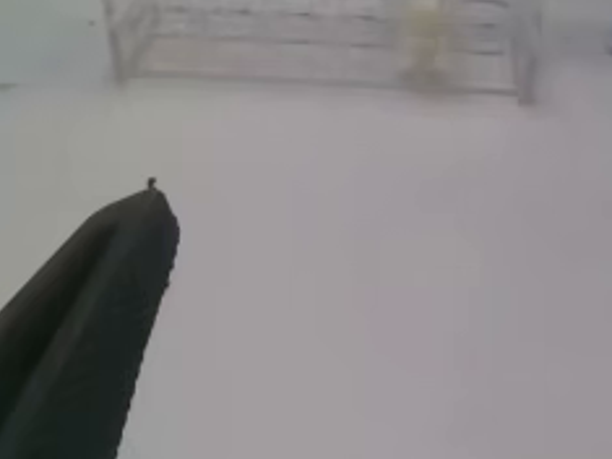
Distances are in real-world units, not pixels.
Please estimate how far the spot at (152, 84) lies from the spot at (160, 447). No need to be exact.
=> 26 centimetres
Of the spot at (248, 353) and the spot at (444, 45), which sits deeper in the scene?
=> The spot at (444, 45)
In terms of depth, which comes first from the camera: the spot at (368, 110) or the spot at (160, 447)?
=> The spot at (160, 447)
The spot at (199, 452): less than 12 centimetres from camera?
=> Nope
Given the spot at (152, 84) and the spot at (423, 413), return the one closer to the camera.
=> The spot at (423, 413)
